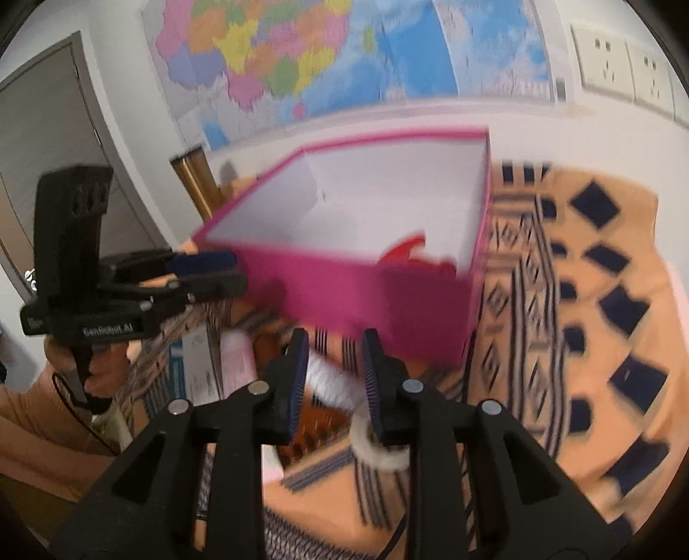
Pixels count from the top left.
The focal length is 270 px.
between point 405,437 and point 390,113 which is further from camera point 390,113
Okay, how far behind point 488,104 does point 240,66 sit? 0.14 meters
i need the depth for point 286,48 0.33 meters
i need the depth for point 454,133 0.26 meters
